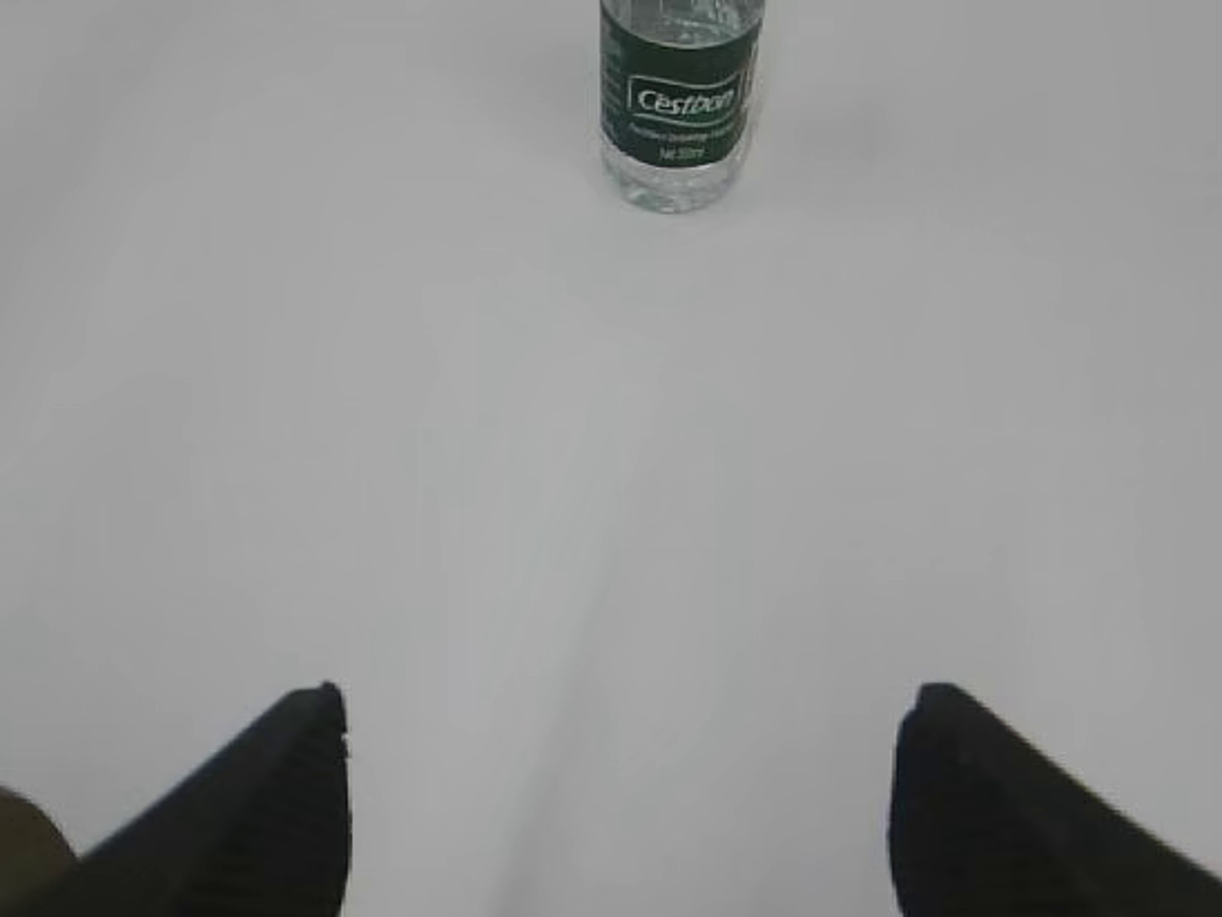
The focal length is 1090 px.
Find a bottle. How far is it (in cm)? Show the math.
Location: (679, 105)
Opposite edges: (598, 107), (752, 107)
Size in pixels = 752 − 598 = 154 px
True size ≈ 5.9 cm
Distance from the camera = focal length × true size / size in pixels = 1090 × 5.9 / 154 = 41.8 cm
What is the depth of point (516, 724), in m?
0.34
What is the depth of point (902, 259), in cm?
44.2
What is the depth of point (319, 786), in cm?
10.7
